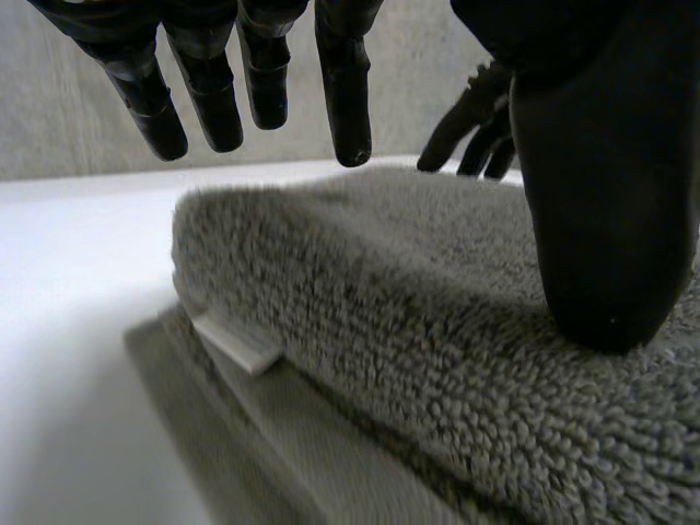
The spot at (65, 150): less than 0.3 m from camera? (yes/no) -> no
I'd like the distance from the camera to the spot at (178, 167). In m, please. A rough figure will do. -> 0.65 m
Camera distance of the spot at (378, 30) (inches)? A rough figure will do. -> 29 in
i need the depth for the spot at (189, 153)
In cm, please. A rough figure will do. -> 66 cm
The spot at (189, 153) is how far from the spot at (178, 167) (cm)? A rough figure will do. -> 3 cm
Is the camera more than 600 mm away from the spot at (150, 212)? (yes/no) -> no
